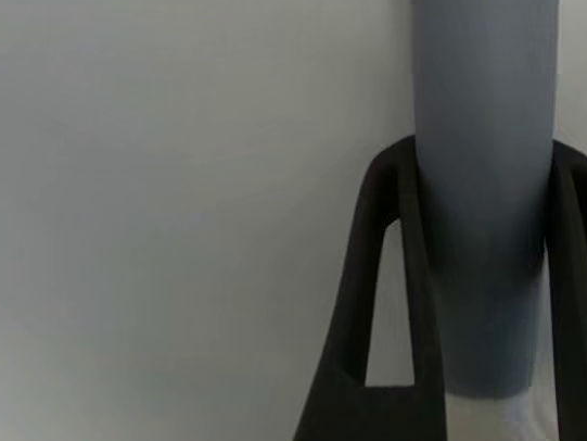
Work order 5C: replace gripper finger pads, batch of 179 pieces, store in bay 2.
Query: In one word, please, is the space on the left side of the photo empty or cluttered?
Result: Empty
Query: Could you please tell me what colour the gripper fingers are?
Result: The gripper fingers are black.
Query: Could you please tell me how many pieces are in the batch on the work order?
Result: 179 pieces
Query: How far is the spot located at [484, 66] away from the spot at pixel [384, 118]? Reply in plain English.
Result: It comes to 0.027 m.
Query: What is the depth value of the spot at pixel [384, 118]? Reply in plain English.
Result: I'd estimate 0.127 m.
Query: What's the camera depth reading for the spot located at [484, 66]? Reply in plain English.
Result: It's about 0.103 m away.
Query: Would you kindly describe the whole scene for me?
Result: Two gripper fingers are on either side of a smooth, rounded object that runs down from the top edge on the right and has a paler section at its lower end. The rest of the view is a plain, softly shaded pale grey background.
